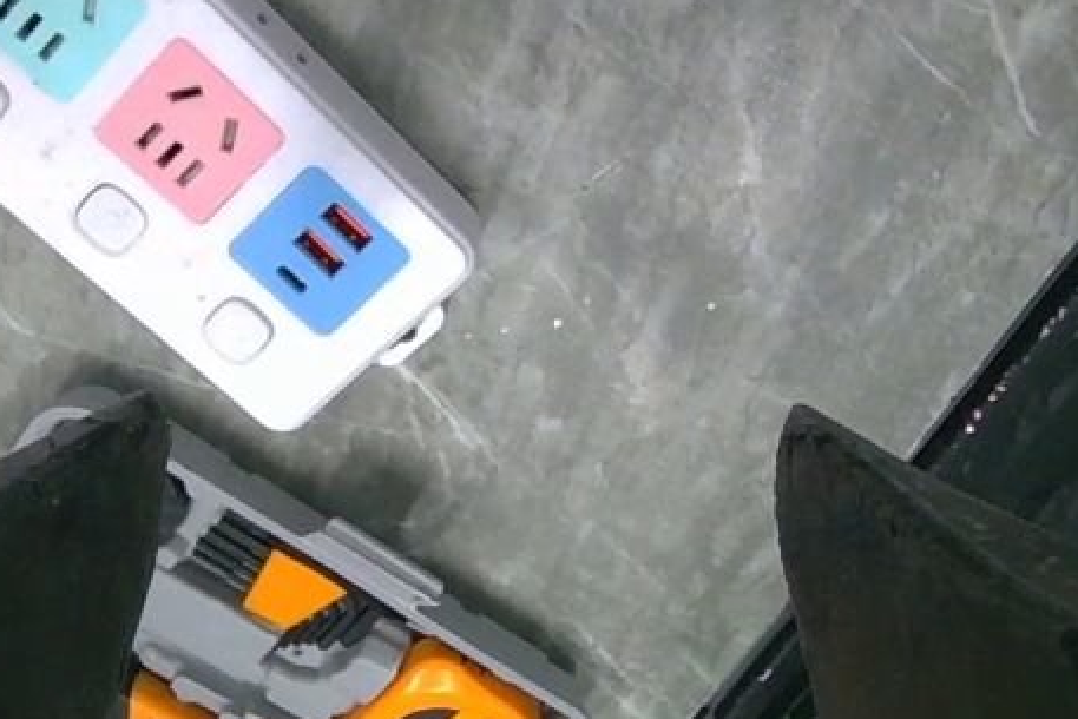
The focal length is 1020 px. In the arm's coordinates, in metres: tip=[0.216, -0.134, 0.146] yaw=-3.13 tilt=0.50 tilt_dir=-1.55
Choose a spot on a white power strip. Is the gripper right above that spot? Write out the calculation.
White power strip: at (248, 210)
Going straight down, the gripper lands at: (497, 169)
Offset right in the picture: about -0.060 m
Offset up in the picture: about -0.002 m
Picture right, in the arm's axes = (cos(yaw), sin(yaw)) = (cos(-3.13), sin(-3.13)) = (-1.000, -0.012)
Picture up, in the arm's axes = (-sin(yaw), cos(yaw)) = (0.012, -1.000)
Move = offset right * picture right + offset up * picture up = -0.060 * (-1.000, -0.012) + (-0.002) * (0.012, -1.000) = (0.060, 0.003) m
Target = tip + move = (0.216, -0.134) + (0.060, 0.003) = (0.276, -0.131) m
Distance to move = sqrt(0.060^2 + 0.003^2) = 0.060 m
Lined up (within 0.02 m)? 0.060 >= 0.02, so no
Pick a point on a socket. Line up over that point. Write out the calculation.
Socket: at (187, 128)
Going straight down, the gripper lands at: (497, 169)
Offset right in the picture: about -0.073 m
Offset up in the picture: about 0.018 m
Picture right, in the arm's axes = (cos(yaw), sin(yaw)) = (cos(-3.13), sin(-3.13)) = (-1.000, -0.012)
Picture up, in the arm's axes = (-sin(yaw), cos(yaw)) = (0.012, -1.000)
Move = offset right * picture right + offset up * picture up = -0.073 * (-1.000, -0.012) + 0.018 * (0.012, -1.000) = (0.073, -0.017) m
Target = tip + move = (0.216, -0.134) + (0.073, -0.017) = (0.289, -0.151) m
Distance to move = sqrt(0.073^2 + (-0.017)^2) = 0.075 m
Lined up before moving (within 0.02 m)? 0.075 >= 0.02, so no
